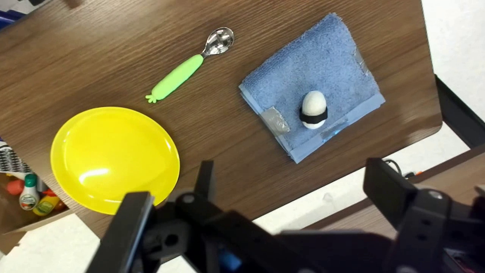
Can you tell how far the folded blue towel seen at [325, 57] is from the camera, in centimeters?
I'd estimate 39.6 cm.
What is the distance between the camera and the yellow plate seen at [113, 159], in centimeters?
The yellow plate seen at [113, 159] sits about 43.6 cm away.
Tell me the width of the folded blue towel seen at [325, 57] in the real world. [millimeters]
Roughly 173 mm.
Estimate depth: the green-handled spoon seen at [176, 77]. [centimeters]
Close to 38.7 cm.
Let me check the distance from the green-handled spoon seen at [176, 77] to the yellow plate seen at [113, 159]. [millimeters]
approx 168 mm
